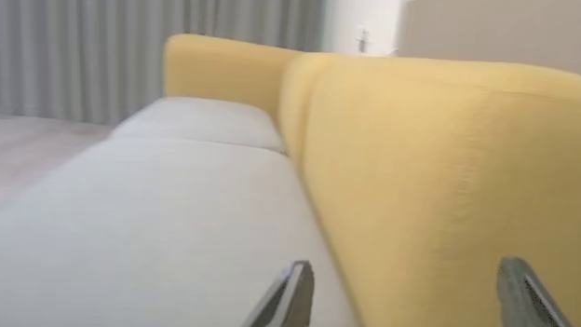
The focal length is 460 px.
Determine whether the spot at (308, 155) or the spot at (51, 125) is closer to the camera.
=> The spot at (308, 155)
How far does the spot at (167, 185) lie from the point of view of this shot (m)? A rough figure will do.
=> About 1.0 meters
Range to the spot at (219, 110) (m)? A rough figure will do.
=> About 2.2 meters
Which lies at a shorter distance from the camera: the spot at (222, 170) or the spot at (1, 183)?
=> The spot at (222, 170)
